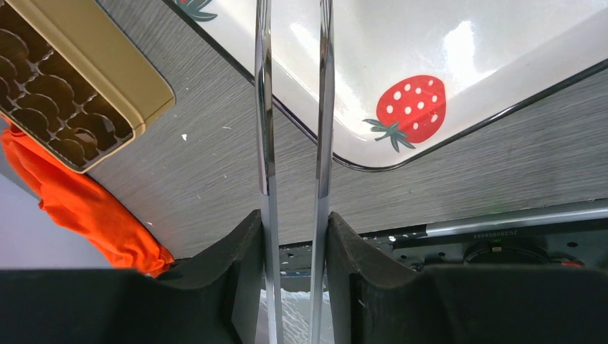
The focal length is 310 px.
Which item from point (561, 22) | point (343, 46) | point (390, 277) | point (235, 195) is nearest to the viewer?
point (390, 277)

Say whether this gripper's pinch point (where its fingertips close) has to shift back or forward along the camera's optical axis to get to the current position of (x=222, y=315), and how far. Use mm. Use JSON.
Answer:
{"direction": "back", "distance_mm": 78}

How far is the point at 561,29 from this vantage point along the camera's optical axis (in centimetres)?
15.9

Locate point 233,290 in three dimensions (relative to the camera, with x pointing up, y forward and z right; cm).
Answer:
(-3.0, 8.2, -1.8)

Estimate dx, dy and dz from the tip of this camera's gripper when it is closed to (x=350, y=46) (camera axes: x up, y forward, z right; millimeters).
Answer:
(104, 55, 36)

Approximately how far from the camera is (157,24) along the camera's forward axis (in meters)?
0.252

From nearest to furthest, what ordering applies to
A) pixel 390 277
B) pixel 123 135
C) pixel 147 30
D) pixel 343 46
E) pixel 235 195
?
1. pixel 390 277
2. pixel 343 46
3. pixel 147 30
4. pixel 123 135
5. pixel 235 195

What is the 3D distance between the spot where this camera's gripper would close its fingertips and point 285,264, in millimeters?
336

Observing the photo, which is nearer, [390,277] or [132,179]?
[390,277]

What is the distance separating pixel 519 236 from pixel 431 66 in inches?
6.67

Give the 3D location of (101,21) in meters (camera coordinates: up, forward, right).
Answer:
(0.129, 0.257, -0.166)

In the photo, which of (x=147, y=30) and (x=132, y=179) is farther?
(x=132, y=179)

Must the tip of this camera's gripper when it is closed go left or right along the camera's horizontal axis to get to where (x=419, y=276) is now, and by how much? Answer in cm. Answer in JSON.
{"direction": "right", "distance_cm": 1.9}

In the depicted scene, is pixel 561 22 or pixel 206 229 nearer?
pixel 561 22

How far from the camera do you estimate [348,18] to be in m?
0.194

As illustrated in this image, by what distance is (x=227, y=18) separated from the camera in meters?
0.220

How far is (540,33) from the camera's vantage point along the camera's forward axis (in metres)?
0.163

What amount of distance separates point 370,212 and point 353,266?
0.245m

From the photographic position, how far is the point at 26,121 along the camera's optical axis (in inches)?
13.18

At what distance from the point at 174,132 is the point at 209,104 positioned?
75mm

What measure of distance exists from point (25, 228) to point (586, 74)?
995 mm

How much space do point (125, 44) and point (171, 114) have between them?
0.077 m

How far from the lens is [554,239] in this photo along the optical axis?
0.247 metres

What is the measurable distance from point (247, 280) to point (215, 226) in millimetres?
379

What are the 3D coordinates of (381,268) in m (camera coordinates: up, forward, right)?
(-0.023, 0.076, 0.020)

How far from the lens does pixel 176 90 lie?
0.297 m

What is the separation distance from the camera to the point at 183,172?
39.1cm
